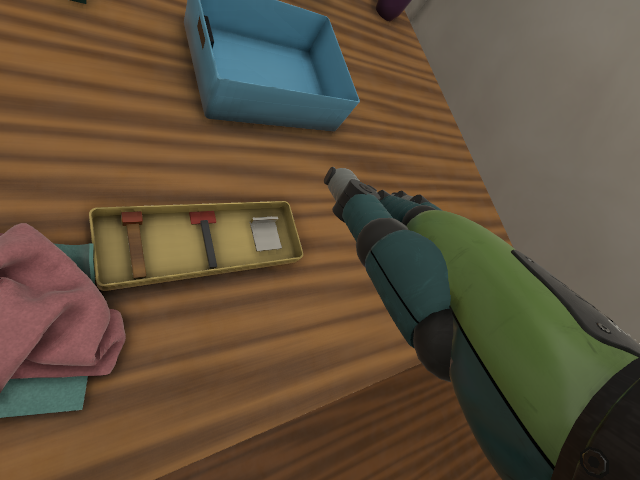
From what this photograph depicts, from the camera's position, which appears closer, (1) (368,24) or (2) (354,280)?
(2) (354,280)

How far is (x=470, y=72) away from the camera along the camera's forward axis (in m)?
1.577

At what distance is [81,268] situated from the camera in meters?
0.432

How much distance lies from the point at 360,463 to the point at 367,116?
4.049 ft

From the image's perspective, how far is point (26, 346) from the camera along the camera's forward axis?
0.340m

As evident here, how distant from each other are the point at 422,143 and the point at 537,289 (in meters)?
0.931

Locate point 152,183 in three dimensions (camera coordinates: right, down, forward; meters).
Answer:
(-0.263, -0.089, 0.527)

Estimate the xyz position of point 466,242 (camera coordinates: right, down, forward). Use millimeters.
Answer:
(46, 1, 105)

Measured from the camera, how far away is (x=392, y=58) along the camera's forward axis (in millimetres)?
1037

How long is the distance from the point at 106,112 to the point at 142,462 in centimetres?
50.2

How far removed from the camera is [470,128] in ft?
5.258

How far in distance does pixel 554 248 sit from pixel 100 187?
1.535 meters

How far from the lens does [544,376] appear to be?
0.217ft

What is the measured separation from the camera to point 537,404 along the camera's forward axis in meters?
0.064

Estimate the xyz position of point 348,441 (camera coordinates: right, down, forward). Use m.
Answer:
(0.109, 0.769, 1.282)

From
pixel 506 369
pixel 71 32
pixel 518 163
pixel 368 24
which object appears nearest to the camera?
pixel 506 369

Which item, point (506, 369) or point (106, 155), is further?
point (106, 155)

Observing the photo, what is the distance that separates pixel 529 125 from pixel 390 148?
2.940 feet

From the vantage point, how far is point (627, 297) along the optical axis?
3.863 ft

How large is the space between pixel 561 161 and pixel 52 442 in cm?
163.3

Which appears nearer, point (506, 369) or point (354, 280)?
point (506, 369)

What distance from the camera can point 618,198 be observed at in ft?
3.847

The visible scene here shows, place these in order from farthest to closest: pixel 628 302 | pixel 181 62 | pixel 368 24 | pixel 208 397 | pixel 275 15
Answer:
pixel 628 302 > pixel 368 24 > pixel 275 15 > pixel 181 62 > pixel 208 397
